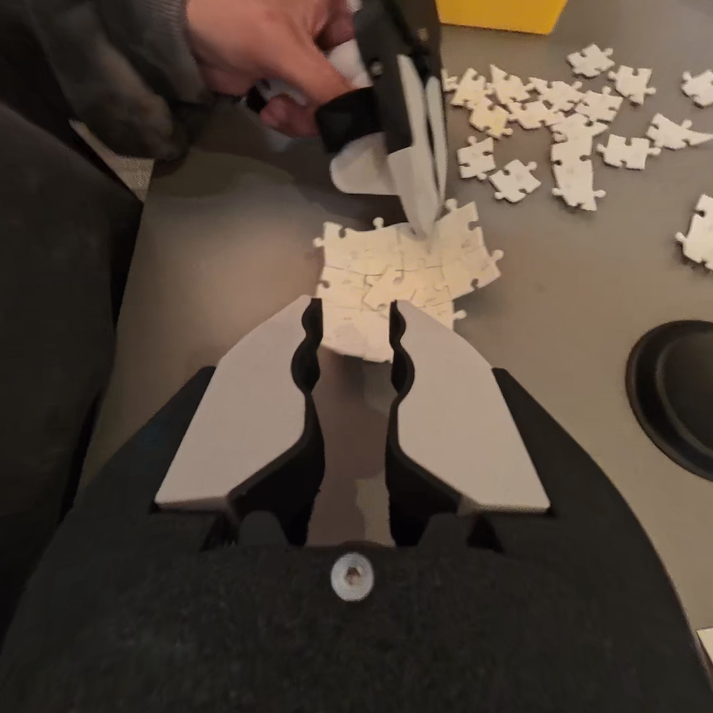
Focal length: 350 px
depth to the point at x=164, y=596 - 0.049 meters
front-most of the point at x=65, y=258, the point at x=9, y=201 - the point at x=9, y=201
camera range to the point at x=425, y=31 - 0.176 meters
